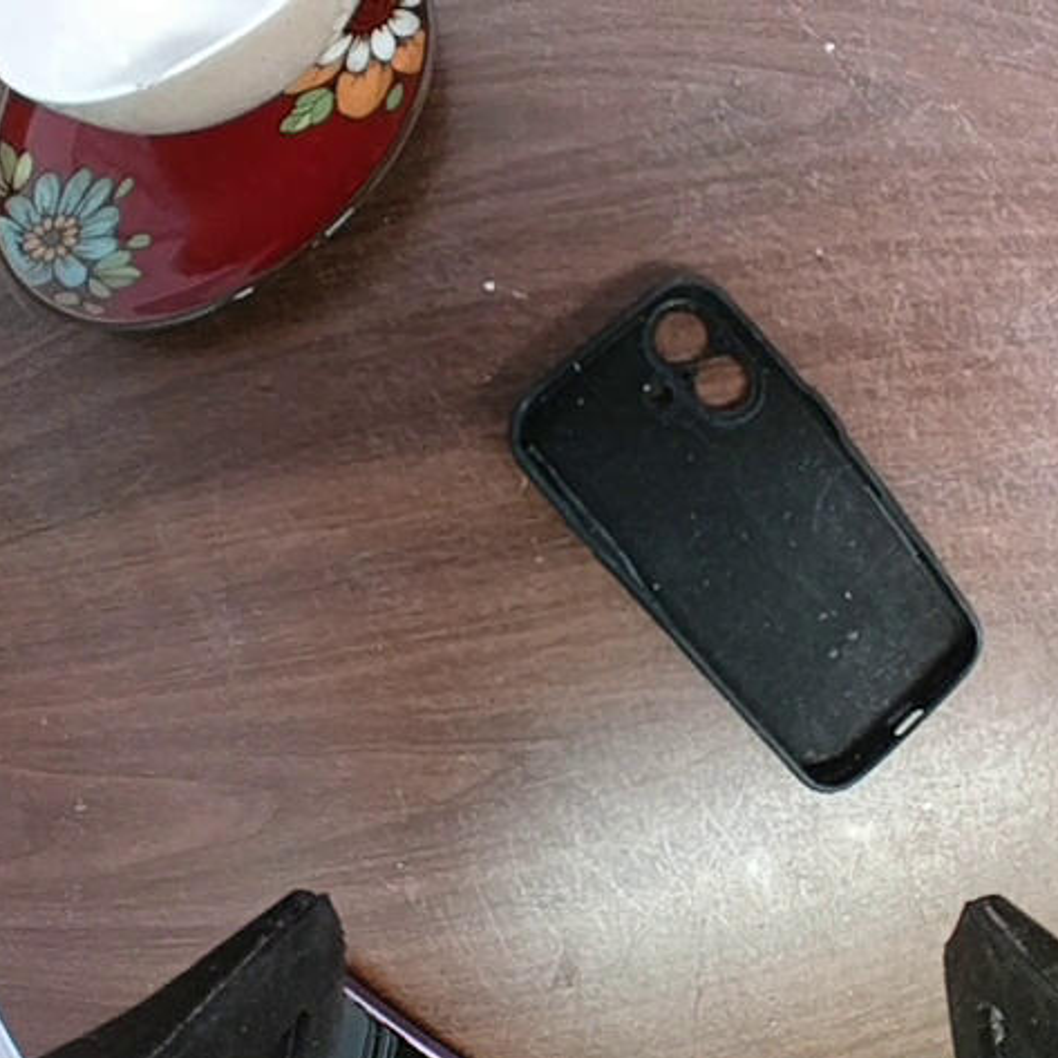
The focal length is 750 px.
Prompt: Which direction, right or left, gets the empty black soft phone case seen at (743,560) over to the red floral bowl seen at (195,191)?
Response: left

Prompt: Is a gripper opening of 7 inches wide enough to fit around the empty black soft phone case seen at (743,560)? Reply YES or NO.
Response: YES

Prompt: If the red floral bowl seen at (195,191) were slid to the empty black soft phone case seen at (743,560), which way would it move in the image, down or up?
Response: down

